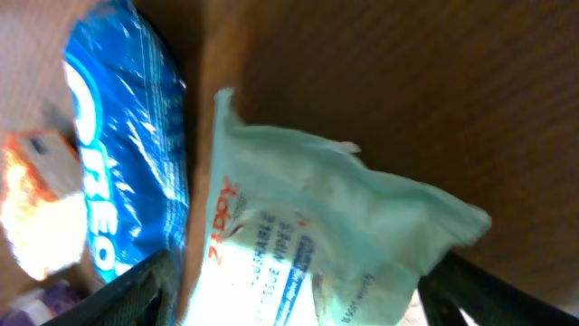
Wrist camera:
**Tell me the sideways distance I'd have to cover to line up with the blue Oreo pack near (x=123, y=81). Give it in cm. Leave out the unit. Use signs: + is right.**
-5.4

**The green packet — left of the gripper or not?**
no

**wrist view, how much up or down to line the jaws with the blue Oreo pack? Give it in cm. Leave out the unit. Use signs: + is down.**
-5.5

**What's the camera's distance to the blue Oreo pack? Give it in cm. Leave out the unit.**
9.6

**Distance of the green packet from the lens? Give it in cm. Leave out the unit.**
7.7

